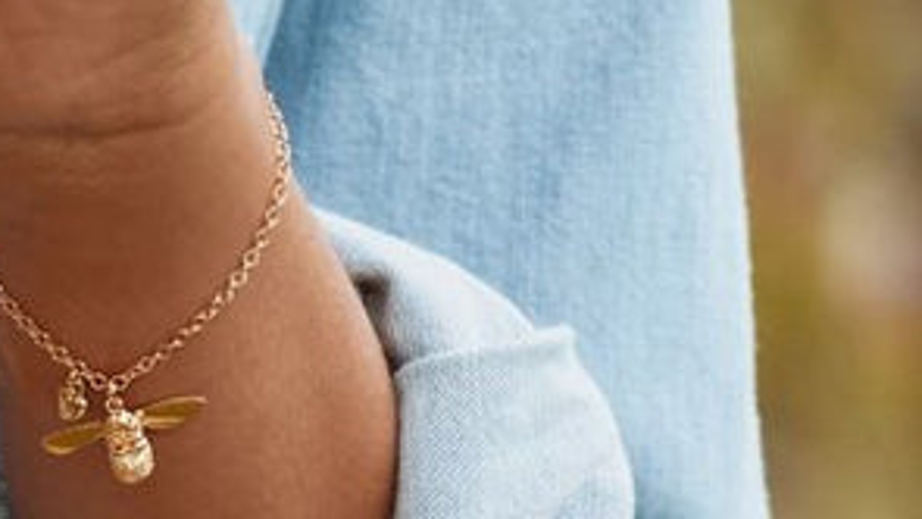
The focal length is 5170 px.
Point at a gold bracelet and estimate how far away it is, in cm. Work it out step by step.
Location: (117, 382)
Edge pixels: (42, 442), (289, 132)
Span in pixels = sqrt((289 - 42)**2 + (442 - 132)**2) = 396 px
Real span ~ 6.4 cm
Distance = focal length * real span / span in pixels = 5170 * 6.4 / 396 = 83.6 cm
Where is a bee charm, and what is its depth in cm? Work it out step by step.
Location: (126, 433)
Edge pixels: (54, 454), (207, 401)
Span in pixels = sqrt((207 - 54)**2 + (454 - 401)**2) = 162 px
Real span ~ 2.6 cm
Distance = focal length * real span / span in pixels = 5170 * 2.6 / 162 = 83.0 cm
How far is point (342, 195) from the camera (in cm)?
93.0
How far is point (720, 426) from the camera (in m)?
0.932
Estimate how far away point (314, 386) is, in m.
0.852
